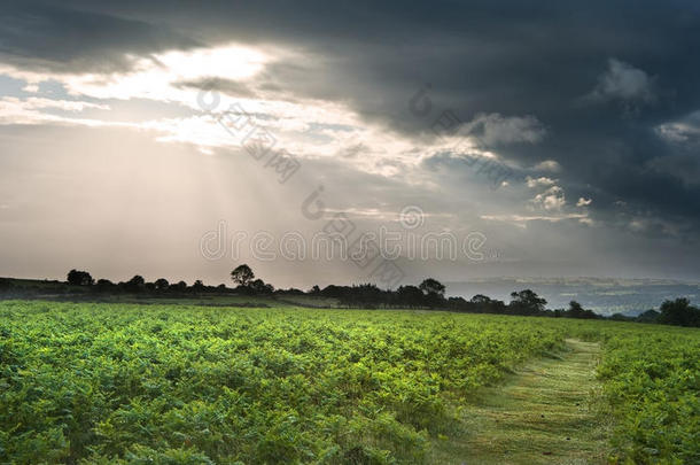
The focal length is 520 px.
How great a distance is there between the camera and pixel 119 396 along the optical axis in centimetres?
1323

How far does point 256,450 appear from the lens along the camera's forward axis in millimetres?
10578

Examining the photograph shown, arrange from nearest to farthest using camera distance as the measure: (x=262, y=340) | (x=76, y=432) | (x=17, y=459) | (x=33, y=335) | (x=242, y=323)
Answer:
1. (x=17, y=459)
2. (x=76, y=432)
3. (x=33, y=335)
4. (x=262, y=340)
5. (x=242, y=323)

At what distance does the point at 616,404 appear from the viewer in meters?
16.9

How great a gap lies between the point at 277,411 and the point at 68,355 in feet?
33.1

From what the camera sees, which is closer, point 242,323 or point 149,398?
point 149,398

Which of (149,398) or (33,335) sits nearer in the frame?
(149,398)

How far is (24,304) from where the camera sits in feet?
184

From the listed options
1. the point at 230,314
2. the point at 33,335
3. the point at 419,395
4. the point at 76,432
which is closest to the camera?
the point at 76,432

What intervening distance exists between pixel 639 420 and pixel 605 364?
1251 cm

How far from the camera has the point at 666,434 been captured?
11359mm

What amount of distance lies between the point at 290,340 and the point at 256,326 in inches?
345

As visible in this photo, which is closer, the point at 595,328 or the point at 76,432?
the point at 76,432

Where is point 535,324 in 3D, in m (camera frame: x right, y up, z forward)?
(22.04, -10.92, 62.38)

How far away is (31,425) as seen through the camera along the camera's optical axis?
11148 millimetres

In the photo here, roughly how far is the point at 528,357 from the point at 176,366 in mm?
20714

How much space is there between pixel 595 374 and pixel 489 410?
34.9 ft

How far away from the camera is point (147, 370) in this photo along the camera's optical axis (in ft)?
50.2

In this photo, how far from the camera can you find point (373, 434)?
1271cm

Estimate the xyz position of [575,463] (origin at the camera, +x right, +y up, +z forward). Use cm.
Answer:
(533, -545, 1239)

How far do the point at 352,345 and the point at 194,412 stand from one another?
13586mm

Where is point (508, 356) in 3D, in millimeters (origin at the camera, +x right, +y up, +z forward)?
(7855, -6125, 25922)

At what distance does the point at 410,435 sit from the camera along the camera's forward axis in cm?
1209
